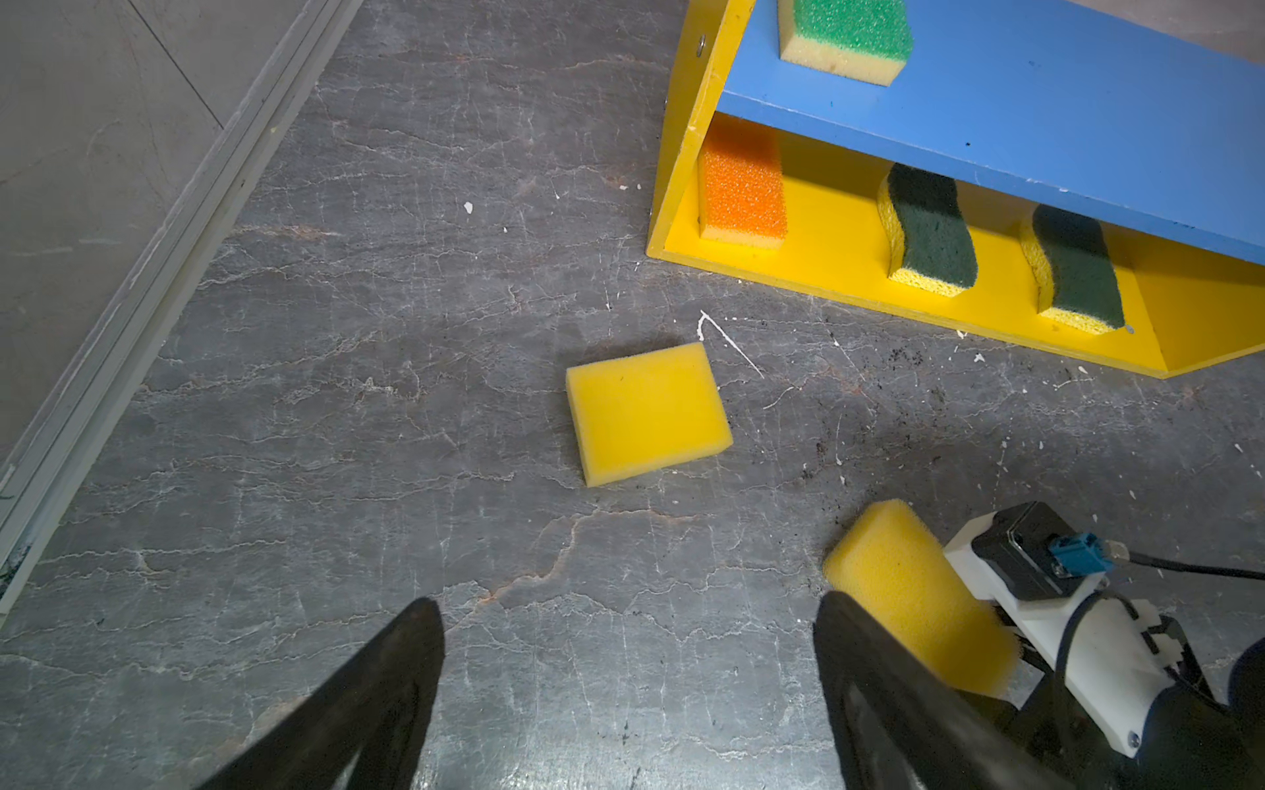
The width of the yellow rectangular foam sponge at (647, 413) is 10 centimeters.
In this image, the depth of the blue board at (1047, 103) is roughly 29 centimeters.
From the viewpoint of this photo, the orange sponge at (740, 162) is 37 centimeters away.
